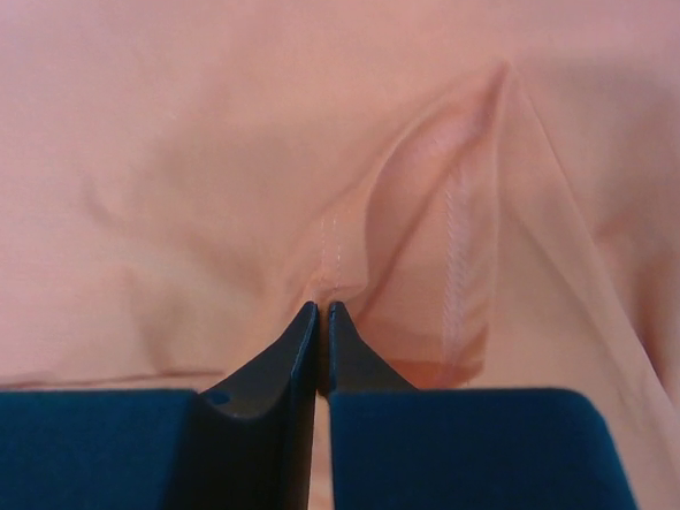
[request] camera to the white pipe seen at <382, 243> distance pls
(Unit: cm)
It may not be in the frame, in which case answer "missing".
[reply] missing
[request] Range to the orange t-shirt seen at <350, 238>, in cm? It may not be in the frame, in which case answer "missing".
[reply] 16.8 cm
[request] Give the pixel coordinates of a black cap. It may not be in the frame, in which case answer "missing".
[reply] missing
